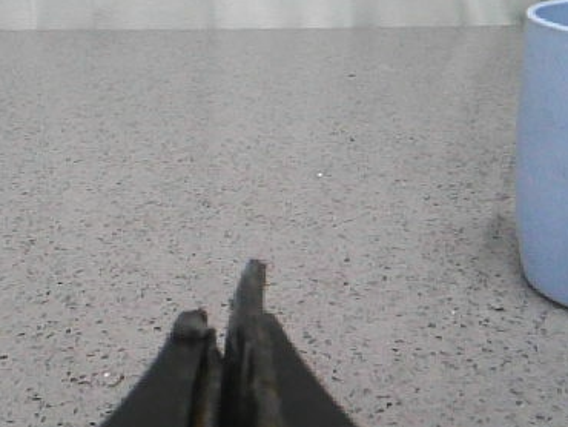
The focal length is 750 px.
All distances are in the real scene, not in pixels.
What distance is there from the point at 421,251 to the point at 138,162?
177 mm

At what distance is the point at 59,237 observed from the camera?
0.34 meters

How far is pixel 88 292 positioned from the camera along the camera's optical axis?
298 millimetres

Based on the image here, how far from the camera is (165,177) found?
1.335ft

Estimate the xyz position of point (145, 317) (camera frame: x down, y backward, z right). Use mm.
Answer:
(39, -283, -53)

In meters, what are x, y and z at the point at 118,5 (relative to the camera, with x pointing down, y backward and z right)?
(-0.209, -0.745, -0.166)

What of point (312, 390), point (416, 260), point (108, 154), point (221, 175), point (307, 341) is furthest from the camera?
point (108, 154)

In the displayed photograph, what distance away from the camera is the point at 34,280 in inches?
12.03

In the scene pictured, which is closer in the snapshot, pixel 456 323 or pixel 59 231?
pixel 456 323

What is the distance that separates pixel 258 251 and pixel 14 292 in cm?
10.4

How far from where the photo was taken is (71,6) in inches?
29.22

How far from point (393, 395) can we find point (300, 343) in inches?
1.56

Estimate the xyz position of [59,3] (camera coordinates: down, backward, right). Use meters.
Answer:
(-0.210, -0.740, -0.225)

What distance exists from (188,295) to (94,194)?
11.7cm

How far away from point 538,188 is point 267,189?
150 millimetres

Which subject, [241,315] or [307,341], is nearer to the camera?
[241,315]

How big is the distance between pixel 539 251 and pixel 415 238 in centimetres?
6.3

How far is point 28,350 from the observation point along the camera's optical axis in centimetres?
26.2

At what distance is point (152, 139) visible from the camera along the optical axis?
466 mm

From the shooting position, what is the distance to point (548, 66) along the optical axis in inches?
10.21

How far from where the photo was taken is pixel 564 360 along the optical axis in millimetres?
265

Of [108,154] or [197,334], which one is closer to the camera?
[197,334]

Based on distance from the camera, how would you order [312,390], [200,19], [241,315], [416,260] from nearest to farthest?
[312,390] → [241,315] → [416,260] → [200,19]
